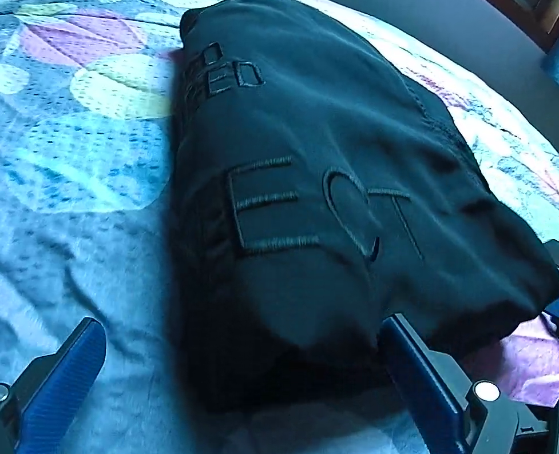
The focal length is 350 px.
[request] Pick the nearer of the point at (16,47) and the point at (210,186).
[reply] The point at (210,186).
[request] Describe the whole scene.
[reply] A folded black cloth item with stitched lettering lies on a blue fabric surface patterned with pale yellow, pink and purple shapes. The dark fingers of a gripper reach in from the bottom corners, and a plain greyish area shows at the top right.
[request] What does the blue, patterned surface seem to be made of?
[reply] It seems to be made of soft fabric, like a bedsheet or blanket.
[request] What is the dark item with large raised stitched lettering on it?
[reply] It looks like a folded piece of clothing.
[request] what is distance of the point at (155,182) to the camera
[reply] About 7.1 inches.
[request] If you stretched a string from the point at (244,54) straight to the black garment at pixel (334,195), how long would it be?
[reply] About 4.4 inches.
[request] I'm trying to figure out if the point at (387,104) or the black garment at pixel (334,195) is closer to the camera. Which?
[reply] The black garment at pixel (334,195).
